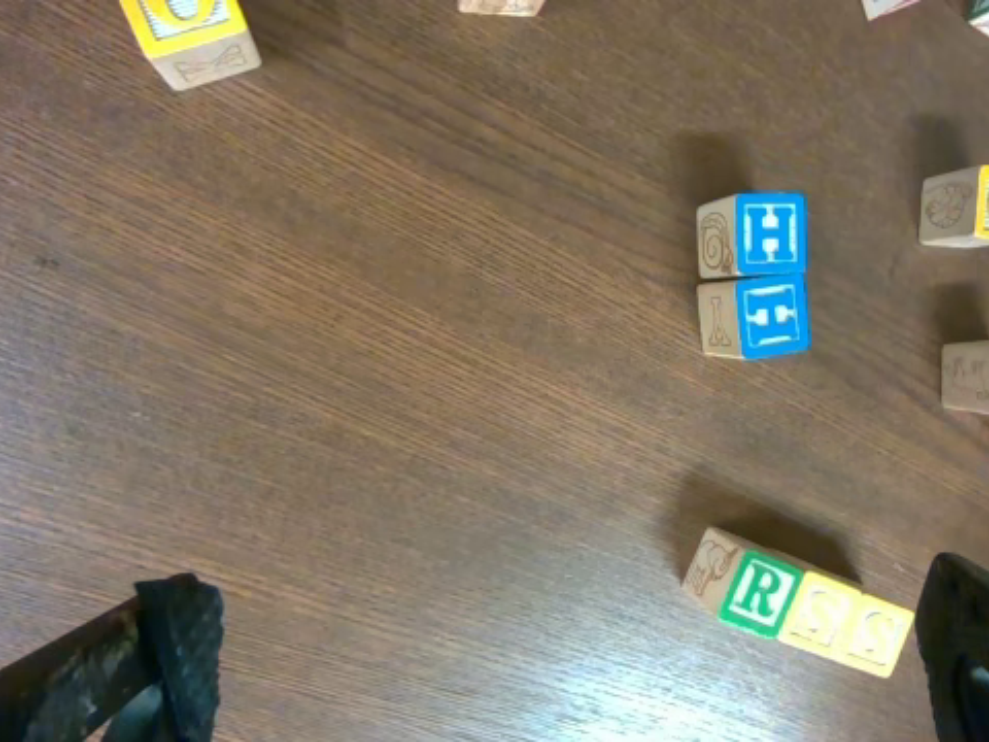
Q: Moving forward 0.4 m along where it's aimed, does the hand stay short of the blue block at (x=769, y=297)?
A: Nope
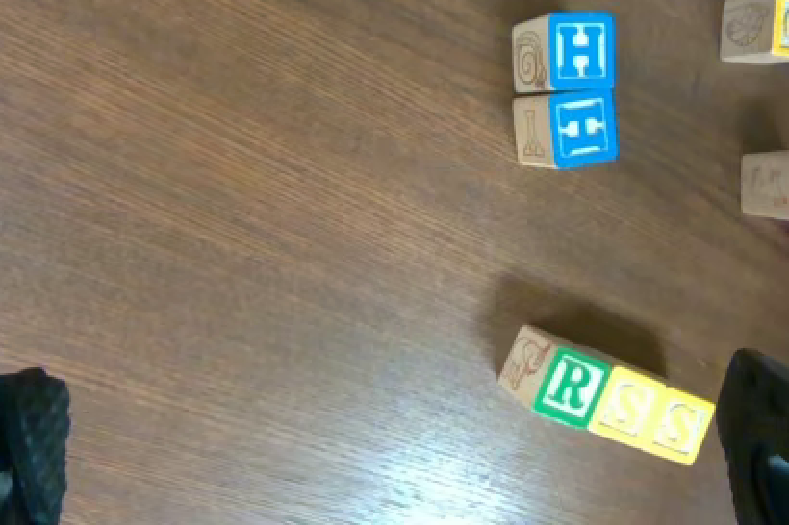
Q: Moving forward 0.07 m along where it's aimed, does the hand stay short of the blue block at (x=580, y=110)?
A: Yep
